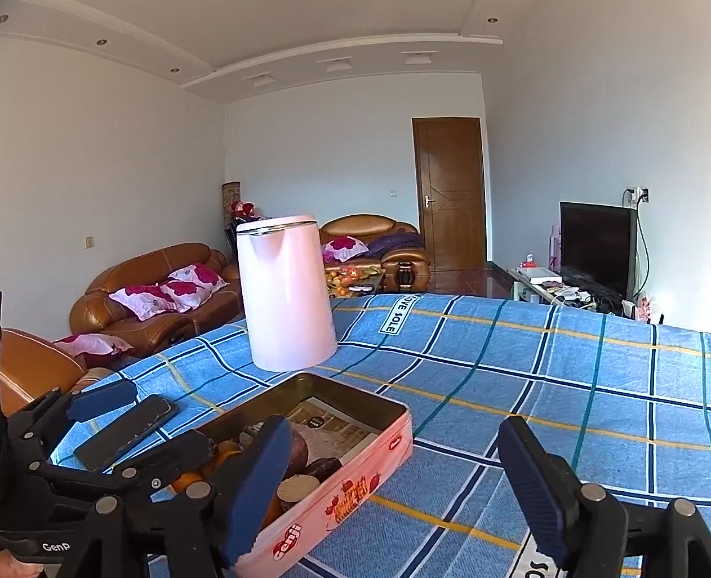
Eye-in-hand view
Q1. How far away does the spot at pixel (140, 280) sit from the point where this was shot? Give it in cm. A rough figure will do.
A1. 242 cm

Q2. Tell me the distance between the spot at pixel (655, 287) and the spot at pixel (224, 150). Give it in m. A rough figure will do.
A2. 4.90 m

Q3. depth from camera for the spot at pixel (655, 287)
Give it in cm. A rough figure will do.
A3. 118 cm

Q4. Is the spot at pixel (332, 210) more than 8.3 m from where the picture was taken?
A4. no

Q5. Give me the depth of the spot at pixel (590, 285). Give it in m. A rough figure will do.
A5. 1.60 m

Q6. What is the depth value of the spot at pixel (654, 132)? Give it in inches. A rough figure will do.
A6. 40 in

